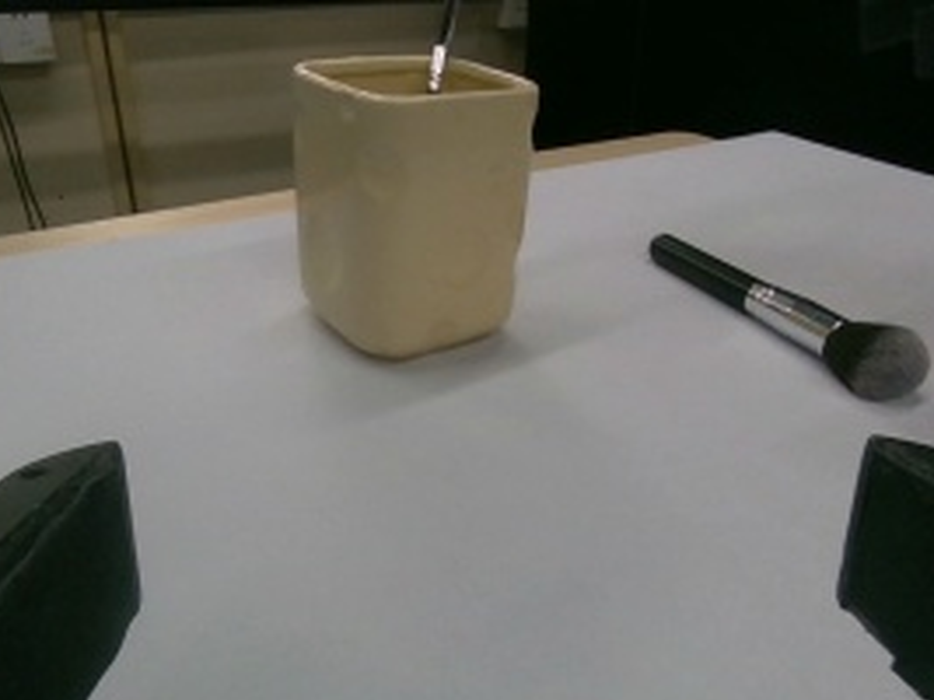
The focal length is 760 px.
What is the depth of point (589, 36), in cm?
142.3
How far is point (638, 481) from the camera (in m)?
0.269
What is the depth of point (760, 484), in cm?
26.9
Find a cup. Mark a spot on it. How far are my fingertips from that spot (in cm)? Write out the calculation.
Where the fingertips would meet: pixel (478, 470), depth ≈ 11.4 cm
Cup: pixel (414, 201), depth ≈ 28.5 cm
Ahead = object depth - fingertip depth = 28.5 - 11.4 = 17.1 cm
Right of the fingertips ≈ -0.9 cm
Down from the fingertips ≈ -8.9 cm
Distance = √(ahead² + right² + down²) = √(17.1² + (-0.9)² + (-8.9)²) = 19.3 cm
